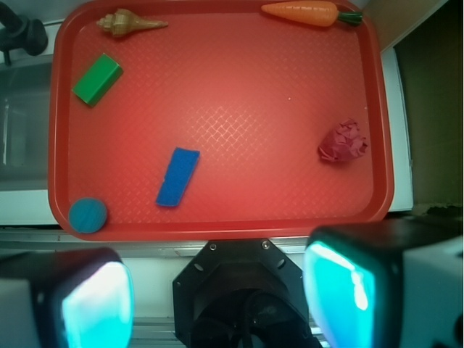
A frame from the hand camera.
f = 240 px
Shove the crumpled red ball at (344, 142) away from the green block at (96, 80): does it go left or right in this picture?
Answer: right
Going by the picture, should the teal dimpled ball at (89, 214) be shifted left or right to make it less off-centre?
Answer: right
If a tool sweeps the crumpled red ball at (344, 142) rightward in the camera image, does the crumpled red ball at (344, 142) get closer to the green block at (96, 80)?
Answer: no
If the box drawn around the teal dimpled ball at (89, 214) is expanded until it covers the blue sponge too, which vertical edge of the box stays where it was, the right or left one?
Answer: left
